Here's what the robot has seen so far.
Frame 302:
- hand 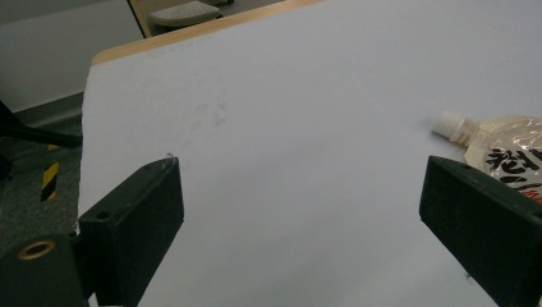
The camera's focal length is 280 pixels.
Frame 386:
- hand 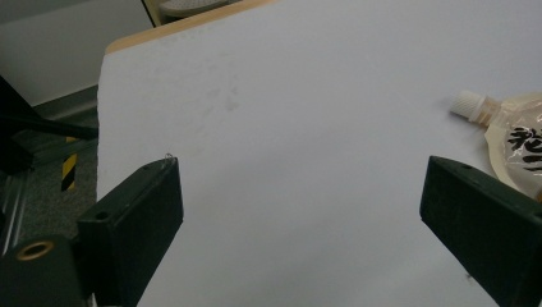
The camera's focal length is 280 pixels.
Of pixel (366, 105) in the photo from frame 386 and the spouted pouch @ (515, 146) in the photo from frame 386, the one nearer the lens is the spouted pouch @ (515, 146) in the photo from frame 386.
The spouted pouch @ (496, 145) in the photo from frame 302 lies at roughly 0.194 m from the camera.
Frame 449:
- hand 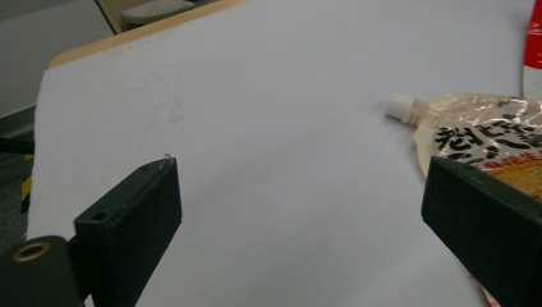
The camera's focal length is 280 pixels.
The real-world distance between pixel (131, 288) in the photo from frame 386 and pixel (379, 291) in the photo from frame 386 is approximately 0.124 m.
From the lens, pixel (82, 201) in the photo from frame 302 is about 0.205 m away.
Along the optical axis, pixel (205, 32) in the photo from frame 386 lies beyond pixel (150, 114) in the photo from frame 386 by 0.090 m.
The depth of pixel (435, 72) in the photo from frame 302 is 0.270 m.
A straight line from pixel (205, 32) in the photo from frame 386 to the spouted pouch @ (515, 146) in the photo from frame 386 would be 0.332 m long.
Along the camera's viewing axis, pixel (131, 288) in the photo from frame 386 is 0.065 m out.
